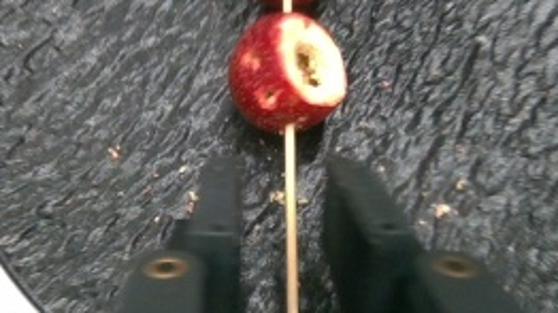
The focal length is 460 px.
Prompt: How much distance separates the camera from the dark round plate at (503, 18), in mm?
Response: 143 millimetres

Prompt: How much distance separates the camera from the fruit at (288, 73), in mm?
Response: 92 millimetres

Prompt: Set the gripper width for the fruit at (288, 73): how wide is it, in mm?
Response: 24 millimetres

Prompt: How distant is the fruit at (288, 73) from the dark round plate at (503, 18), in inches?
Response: 4 inches

